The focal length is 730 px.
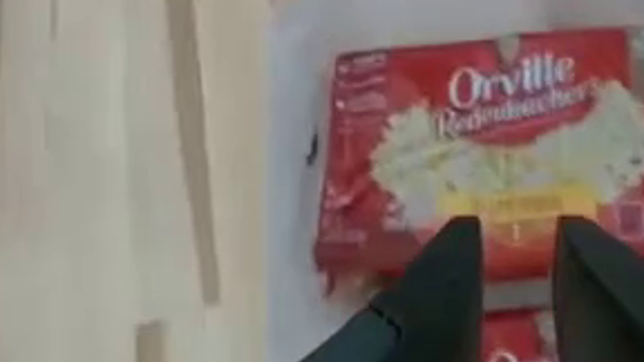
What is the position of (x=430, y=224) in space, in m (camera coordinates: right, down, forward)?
(0.042, 0.017, 0.278)

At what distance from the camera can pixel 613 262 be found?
0.084m

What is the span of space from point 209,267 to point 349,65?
0.113m

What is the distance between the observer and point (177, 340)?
13.47 inches

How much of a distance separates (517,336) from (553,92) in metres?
0.096

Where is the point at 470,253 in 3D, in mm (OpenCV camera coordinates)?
(19, 9, 89)

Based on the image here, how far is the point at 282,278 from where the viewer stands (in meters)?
0.333

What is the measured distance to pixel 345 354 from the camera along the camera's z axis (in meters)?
0.067

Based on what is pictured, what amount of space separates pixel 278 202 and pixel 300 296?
4.5 centimetres

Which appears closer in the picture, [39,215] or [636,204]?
[636,204]

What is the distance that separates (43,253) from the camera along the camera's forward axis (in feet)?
1.244

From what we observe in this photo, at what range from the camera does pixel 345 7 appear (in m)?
0.364

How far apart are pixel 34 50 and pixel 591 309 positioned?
0.400 metres

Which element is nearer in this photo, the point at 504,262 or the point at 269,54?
the point at 504,262

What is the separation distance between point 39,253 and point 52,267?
11 millimetres

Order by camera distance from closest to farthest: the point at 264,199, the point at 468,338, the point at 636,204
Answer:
the point at 468,338 → the point at 636,204 → the point at 264,199

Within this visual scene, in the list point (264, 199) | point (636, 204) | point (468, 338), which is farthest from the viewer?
point (264, 199)

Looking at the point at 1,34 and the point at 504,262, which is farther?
the point at 1,34

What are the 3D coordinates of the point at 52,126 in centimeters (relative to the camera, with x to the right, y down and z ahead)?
(-13.7, -2.9, 40.3)

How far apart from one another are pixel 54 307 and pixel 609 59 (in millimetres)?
276

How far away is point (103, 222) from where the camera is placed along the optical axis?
1.225ft

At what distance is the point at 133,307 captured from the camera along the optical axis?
354mm

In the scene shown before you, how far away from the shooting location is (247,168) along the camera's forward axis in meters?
0.356
